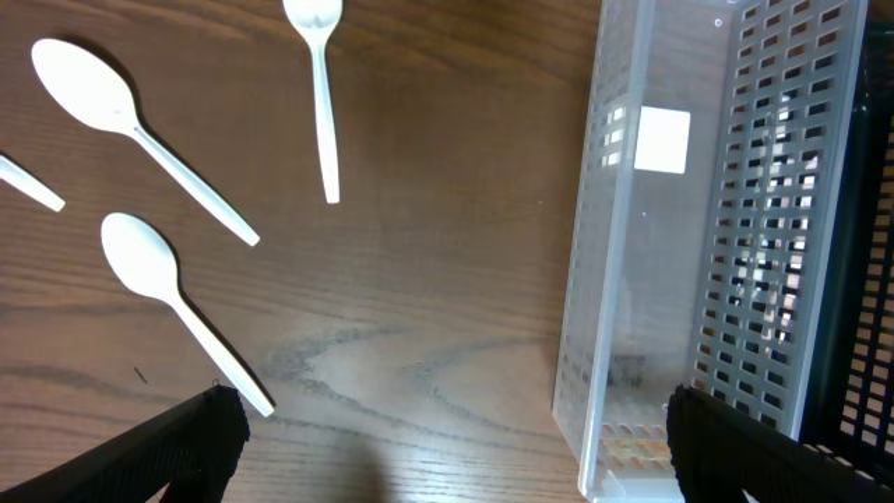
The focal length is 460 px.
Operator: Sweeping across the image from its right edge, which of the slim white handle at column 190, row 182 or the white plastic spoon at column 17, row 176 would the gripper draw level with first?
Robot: The slim white handle.
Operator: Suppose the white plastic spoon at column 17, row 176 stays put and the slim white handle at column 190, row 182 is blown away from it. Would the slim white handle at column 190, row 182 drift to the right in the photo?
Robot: Yes.
